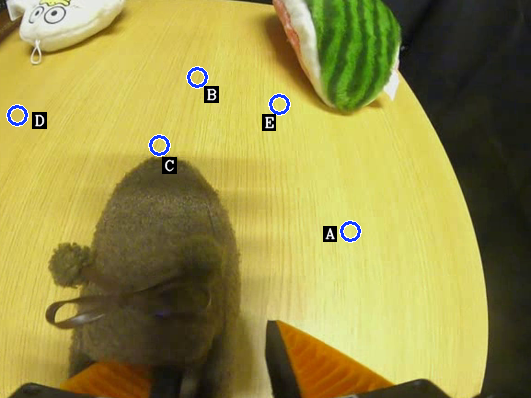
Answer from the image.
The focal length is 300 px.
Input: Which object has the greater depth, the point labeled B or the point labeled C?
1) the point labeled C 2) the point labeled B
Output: 2
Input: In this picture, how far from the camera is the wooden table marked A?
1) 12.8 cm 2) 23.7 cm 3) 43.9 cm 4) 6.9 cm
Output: 2
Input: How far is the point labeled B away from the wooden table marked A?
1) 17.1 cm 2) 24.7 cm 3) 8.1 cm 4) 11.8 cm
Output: 2
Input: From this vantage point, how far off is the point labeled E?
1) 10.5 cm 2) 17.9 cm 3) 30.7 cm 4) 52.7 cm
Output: 3
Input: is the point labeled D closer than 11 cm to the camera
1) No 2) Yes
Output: 1
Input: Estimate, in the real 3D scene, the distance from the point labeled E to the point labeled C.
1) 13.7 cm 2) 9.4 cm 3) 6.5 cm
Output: 1
